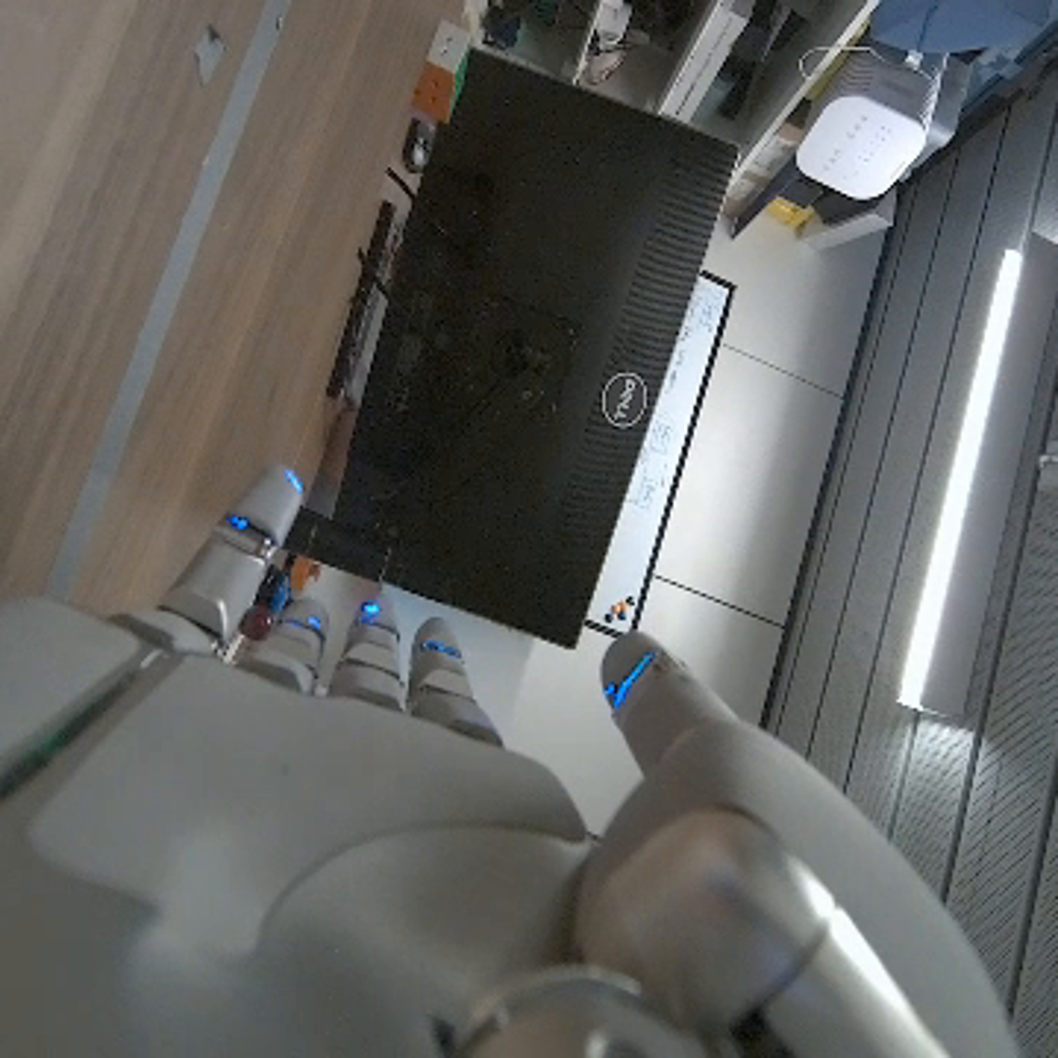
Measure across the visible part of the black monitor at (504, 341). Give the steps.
True size ≈ 34.4 cm
Edges: (389, 303), (654, 392)
Size in the image = √((654 - 389)² + (392 - 303)²) = 280 px
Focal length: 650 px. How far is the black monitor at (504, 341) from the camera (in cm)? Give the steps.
Depth = focal length × true size / size in the image = 650 × 34.4 / 280 = 79.9 cm
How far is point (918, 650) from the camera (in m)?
1.659
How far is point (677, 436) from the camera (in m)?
2.008
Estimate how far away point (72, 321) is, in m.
0.191
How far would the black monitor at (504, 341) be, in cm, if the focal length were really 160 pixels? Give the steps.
Depth = focal length × true size / size in the image = 160 × 34.4 / 280 = 19.7 cm
